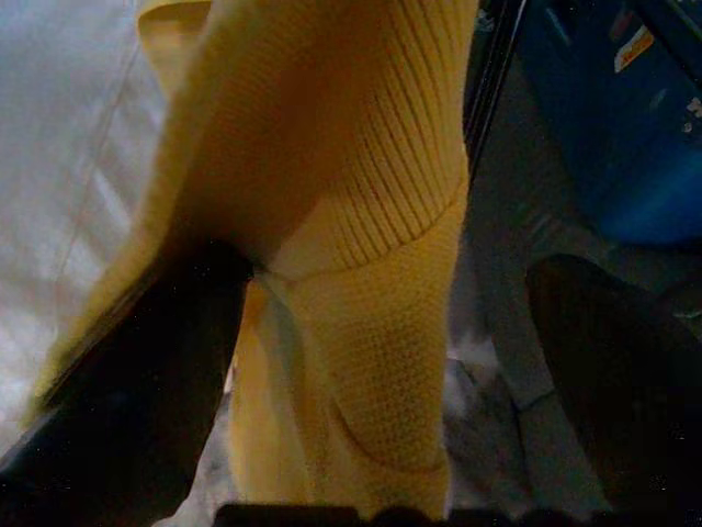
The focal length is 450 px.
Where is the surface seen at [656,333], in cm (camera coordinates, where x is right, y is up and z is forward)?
(4.9, -1.2, 6.9)

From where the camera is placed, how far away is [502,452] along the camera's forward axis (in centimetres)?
73.3

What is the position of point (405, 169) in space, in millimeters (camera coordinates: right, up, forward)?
(8, 12, 61)

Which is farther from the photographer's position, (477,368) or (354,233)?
(477,368)

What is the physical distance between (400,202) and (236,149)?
2.6 cm

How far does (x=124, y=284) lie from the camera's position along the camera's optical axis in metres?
0.07

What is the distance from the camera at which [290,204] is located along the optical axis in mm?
71

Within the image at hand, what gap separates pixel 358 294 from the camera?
0.07 metres

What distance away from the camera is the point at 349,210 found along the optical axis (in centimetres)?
6.5

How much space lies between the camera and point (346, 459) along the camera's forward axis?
7.6 centimetres

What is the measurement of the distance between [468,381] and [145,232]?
79.6 centimetres

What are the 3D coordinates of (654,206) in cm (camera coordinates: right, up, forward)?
(27.5, 4.5, 39.3)

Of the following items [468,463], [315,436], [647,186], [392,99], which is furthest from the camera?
[468,463]

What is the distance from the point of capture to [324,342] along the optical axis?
72mm

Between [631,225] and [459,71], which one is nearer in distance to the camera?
[459,71]

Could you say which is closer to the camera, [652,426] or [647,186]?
[652,426]

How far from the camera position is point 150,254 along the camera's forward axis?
0.07 metres

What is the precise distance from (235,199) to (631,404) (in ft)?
0.23

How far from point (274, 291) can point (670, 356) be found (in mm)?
68

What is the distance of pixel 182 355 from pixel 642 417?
0.232 feet

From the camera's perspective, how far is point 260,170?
70mm

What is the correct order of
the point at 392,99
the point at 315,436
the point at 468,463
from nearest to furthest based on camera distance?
the point at 392,99
the point at 315,436
the point at 468,463
